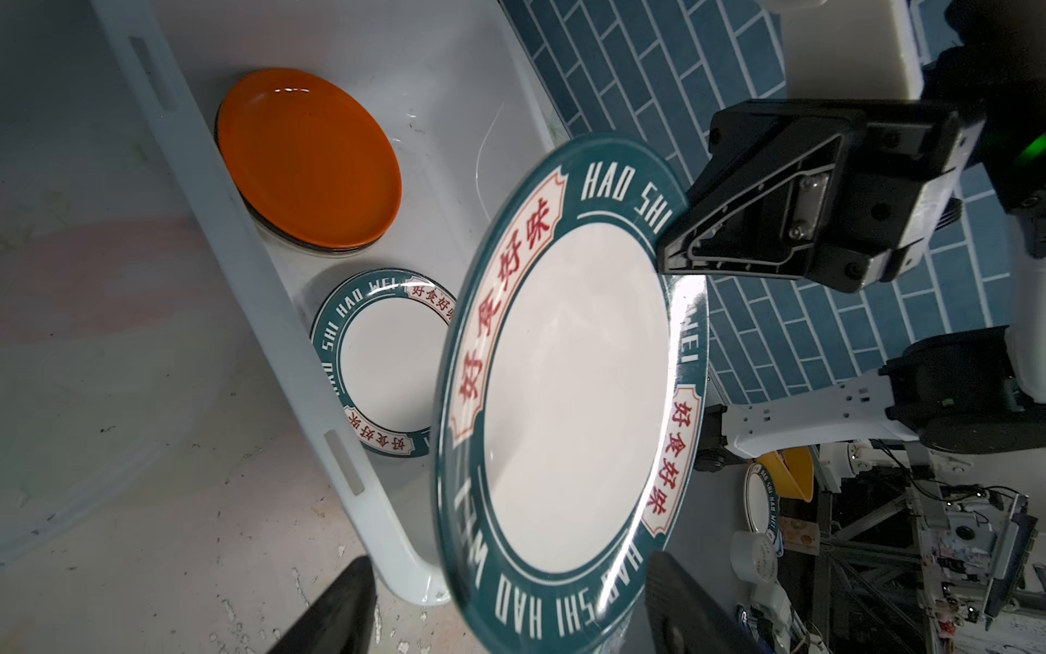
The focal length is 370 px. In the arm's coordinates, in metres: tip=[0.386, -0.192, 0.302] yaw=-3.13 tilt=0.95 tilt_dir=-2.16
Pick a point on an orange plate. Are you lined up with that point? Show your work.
Orange plate: at (308, 158)
Going straight down, the gripper lands at: (496, 568)
Error right in the picture ≈ -0.033 m
Error up in the picture ≈ 0.284 m
Picture right, in the arm's axes = (cos(yaw), sin(yaw)) = (cos(-3.13), sin(-3.13)) = (-1.000, -0.012)
Picture up, in the arm's axes = (-sin(yaw), cos(yaw)) = (0.012, -1.000)
Move = error right * picture right + error up * picture up = -0.033 * (-1.000, -0.012) + 0.284 * (0.012, -1.000) = (0.036, -0.284) m
Target = tip + move = (0.386, -0.192) + (0.036, -0.284) = (0.422, -0.476) m
Distance to move = sqrt(0.036^2 + (-0.284)^2) = 0.286 m
Lined up (within 0.02 m)? 0.286 >= 0.02, so no
